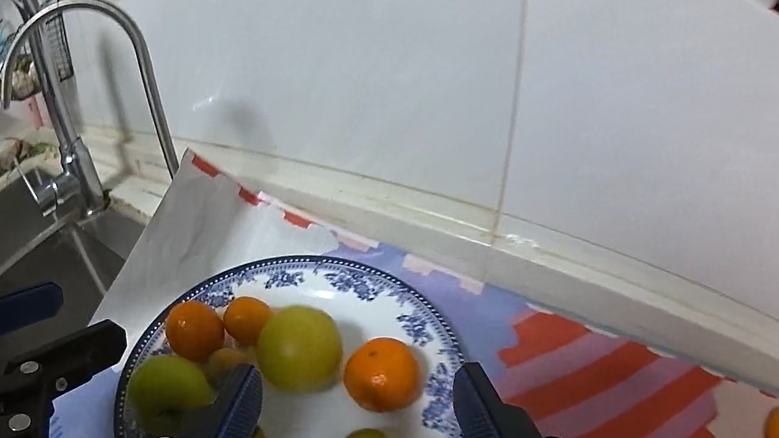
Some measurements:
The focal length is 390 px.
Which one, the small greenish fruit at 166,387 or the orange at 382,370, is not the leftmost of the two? the orange
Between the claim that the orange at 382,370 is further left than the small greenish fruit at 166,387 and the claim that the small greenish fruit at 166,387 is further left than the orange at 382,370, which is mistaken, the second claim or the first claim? the first claim
